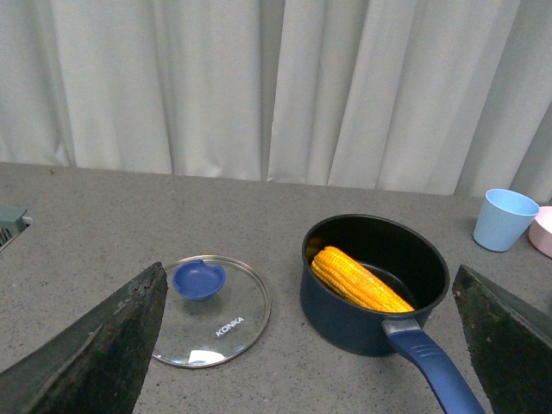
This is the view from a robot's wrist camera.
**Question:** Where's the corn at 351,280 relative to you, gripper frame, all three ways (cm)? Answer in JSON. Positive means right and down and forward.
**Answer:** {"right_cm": 8, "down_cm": 21, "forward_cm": 24}

